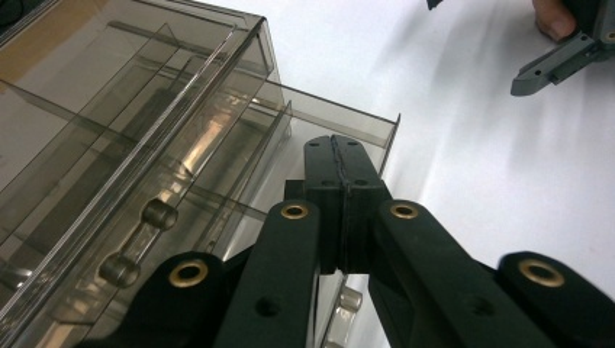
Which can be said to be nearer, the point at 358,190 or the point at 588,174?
the point at 358,190

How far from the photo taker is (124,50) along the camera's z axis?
20.7 centimetres

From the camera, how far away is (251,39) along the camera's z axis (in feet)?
0.500

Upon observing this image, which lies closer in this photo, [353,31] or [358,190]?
[358,190]

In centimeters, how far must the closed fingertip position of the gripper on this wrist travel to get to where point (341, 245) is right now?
2.8

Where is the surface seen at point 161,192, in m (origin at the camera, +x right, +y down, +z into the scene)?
(-0.061, 0.008, 0.132)

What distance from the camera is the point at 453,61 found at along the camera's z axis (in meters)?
0.268

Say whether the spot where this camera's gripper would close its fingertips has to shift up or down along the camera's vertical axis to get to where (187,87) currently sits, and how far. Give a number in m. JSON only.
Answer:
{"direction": "up", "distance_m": 0.044}

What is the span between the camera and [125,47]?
8.14 inches

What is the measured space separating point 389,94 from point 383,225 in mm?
204

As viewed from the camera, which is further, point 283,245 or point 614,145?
point 614,145

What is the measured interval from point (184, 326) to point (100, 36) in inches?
8.98

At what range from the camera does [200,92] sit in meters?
0.135

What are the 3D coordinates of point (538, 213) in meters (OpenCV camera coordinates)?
(0.150, 0.026, 0.200)

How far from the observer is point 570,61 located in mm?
182

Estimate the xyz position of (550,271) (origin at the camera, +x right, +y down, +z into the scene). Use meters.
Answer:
(0.048, 0.019, 0.061)

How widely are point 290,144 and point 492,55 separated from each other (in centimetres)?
18.9

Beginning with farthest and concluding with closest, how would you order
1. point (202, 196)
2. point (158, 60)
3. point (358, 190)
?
point (158, 60) > point (202, 196) > point (358, 190)

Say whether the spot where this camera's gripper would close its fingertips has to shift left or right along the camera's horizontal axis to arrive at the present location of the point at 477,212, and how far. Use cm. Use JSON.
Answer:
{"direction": "right", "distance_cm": 10.2}

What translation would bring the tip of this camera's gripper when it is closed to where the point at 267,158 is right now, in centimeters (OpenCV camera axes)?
(-3.7, -1.7, 10.7)

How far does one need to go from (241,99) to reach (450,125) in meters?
0.161

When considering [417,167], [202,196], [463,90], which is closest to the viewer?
[202,196]

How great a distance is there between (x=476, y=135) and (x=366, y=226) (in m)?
0.187

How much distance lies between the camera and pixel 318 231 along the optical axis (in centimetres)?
7.2

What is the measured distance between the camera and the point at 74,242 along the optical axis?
0.107m

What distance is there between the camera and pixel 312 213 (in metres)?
0.078

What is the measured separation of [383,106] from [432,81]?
49mm
